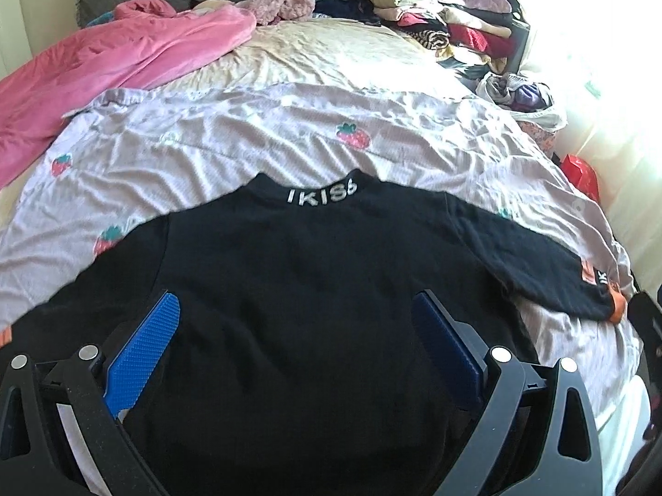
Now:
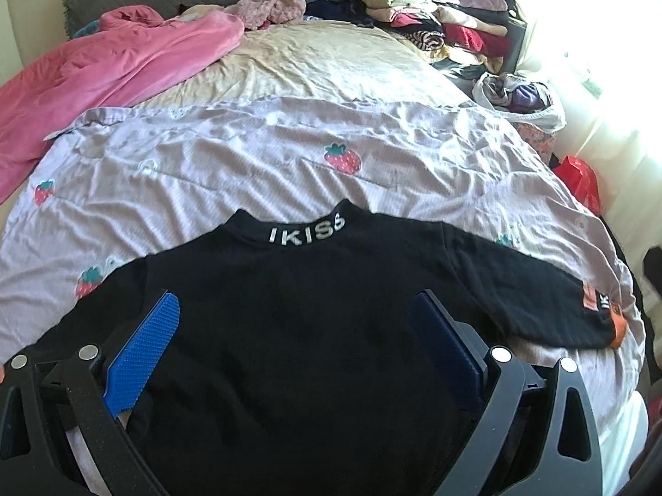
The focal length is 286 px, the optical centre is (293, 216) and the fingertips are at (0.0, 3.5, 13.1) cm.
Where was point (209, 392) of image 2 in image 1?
[228, 337]
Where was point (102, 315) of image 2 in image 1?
[120, 271]
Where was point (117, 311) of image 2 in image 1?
[136, 265]
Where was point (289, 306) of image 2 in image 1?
[306, 258]
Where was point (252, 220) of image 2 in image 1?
[271, 183]
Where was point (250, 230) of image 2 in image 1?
[270, 191]
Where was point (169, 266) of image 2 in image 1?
[191, 222]
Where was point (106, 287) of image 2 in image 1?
[126, 243]
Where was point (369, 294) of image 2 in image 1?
[381, 249]
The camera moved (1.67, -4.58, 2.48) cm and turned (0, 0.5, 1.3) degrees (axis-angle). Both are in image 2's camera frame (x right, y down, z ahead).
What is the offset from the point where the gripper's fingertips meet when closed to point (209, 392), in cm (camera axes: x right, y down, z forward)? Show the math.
In image 1: (228, 337)
Lens distortion: too large to triangulate
Depth ≈ 21.0 cm
Right of the camera ≈ -7.4 cm
Down from the camera ≈ 15.7 cm
Offset = (right, down, depth) − fingertips = (-7.4, 15.7, 21.0) − (0.0, 3.5, 13.1) = (-7.4, 12.2, 7.9) cm
Between the fingers? no
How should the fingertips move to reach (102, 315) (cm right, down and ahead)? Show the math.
In image 1: (120, 271)
Lens distortion: too large to triangulate
Depth ≈ 24.2 cm
Right of the camera ≈ -20.5 cm
Down from the camera ≈ 10.7 cm
Offset = (right, down, depth) − fingertips = (-20.5, 10.7, 24.2) − (0.0, 3.5, 13.1) = (-20.5, 7.2, 11.1) cm
Between the fingers? no
